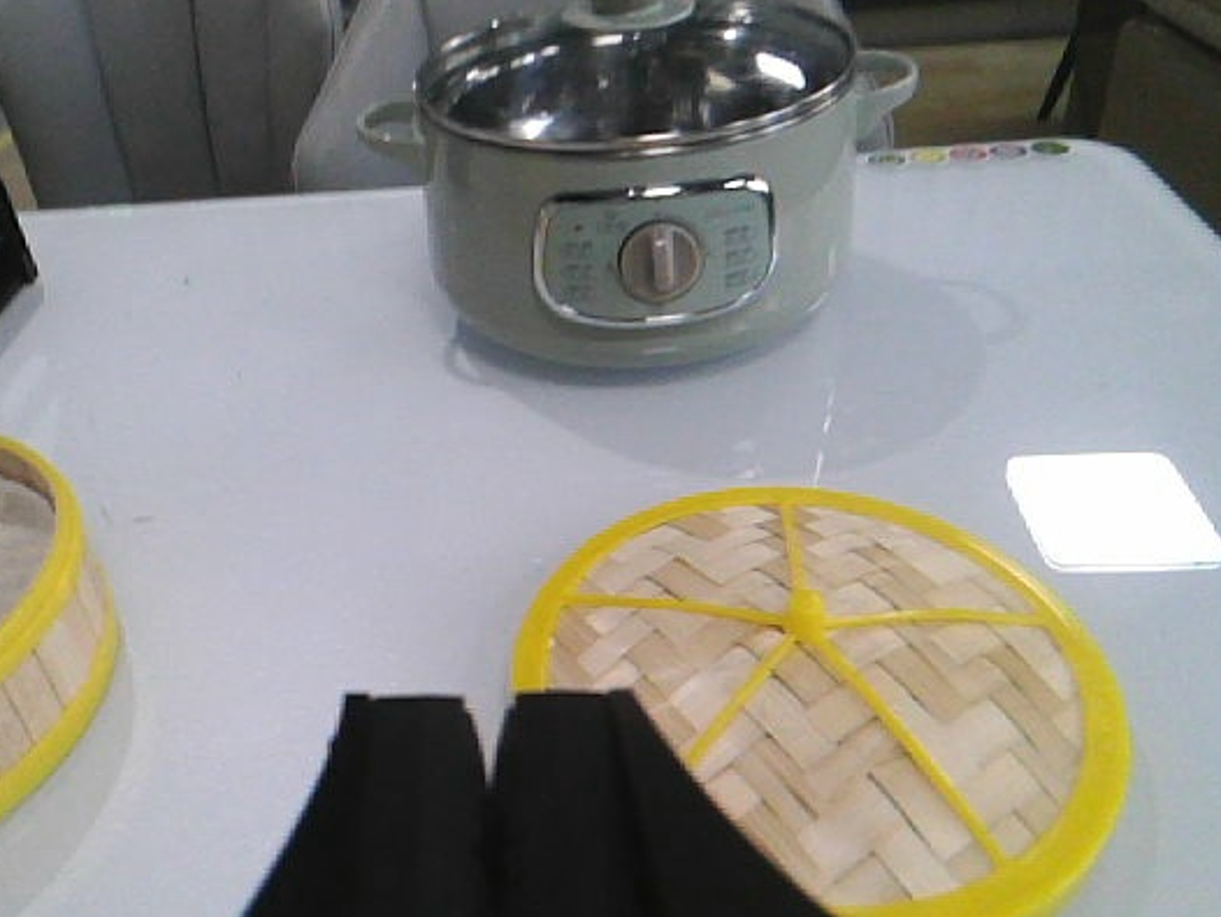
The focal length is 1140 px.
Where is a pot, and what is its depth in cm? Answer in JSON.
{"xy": [632, 154], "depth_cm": 53.9}
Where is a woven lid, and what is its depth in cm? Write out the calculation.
Location: (899, 716)
Opposite edges: (622, 523), (1093, 859)
Span in the image = √((1093 - 622)² + (859 - 523)²) = 579 px
True span ≈ 21.4 cm
Distance from the camera = focal length × true span / span in the image = 1140 × 21.4 / 579 = 42.1 cm
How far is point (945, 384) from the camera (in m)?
0.603
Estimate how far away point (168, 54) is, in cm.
150.2
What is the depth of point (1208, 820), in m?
0.386
